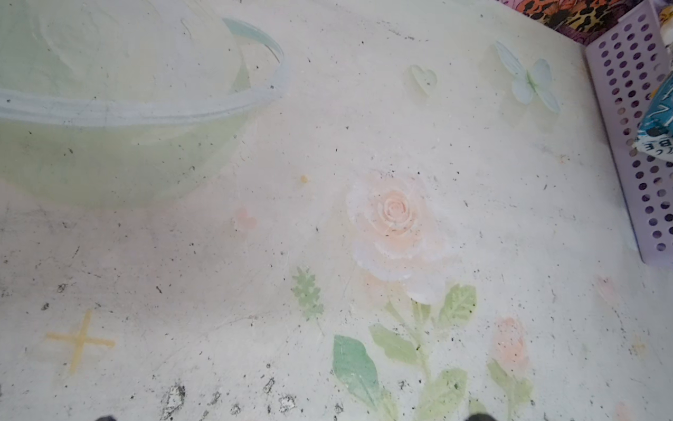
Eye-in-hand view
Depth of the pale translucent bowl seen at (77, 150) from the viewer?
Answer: 20.7 centimeters
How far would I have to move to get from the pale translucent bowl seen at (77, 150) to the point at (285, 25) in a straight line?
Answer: 20.5 centimeters
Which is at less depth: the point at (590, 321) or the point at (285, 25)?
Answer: the point at (285, 25)
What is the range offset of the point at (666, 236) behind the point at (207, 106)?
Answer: 20.6 centimeters
